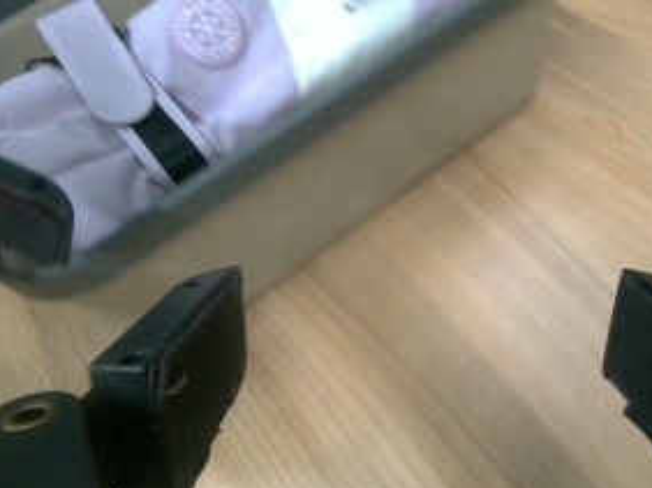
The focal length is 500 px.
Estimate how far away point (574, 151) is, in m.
0.249
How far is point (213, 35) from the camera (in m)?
0.220
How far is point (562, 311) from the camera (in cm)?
21.4
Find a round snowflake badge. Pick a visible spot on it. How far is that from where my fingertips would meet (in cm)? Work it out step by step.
Where the fingertips would meet: pixel (415, 306), depth ≈ 11.2 cm
Round snowflake badge: pixel (197, 33), depth ≈ 21.9 cm
Ahead = object depth - fingertip depth = 21.9 - 11.2 = 10.7 cm
Right of the fingertips ≈ -8.7 cm
Down from the fingertips ≈ -11.3 cm
Distance = sqrt(ahead^2 + right^2 + down^2) = sqrt(10.7^2 + (-8.7)^2 + (-11.3)^2) = 17.8 cm
